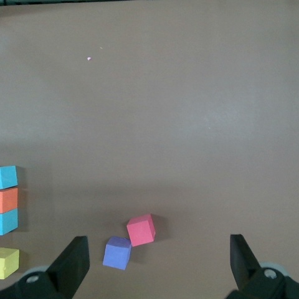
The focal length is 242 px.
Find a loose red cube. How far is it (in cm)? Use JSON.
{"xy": [141, 230], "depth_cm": 62.8}
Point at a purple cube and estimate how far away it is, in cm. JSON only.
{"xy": [117, 252], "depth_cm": 63.2}
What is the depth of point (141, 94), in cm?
67.6
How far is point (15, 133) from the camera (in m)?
0.698
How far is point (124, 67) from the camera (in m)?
0.675
